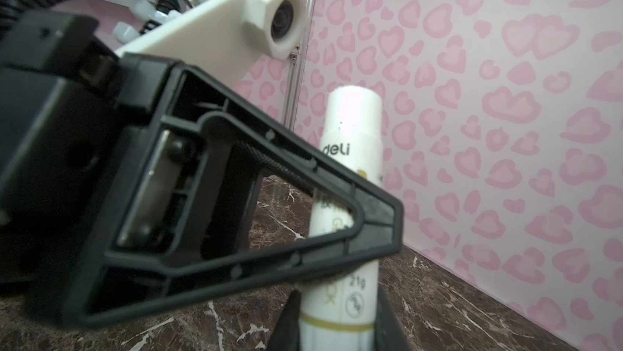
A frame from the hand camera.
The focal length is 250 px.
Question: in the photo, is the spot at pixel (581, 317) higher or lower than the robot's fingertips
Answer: Lower

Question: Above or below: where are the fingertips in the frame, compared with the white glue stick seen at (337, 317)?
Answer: Above

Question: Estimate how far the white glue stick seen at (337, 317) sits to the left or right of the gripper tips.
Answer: Right: 0.2 centimeters

